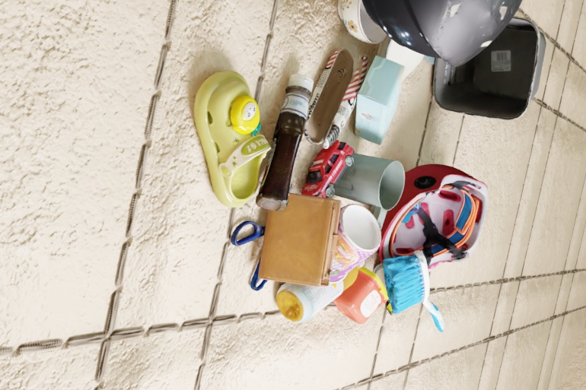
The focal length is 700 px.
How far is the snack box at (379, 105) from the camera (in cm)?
112.7
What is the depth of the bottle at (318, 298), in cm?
114.8
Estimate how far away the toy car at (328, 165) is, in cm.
110.1
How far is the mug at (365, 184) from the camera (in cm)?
115.6
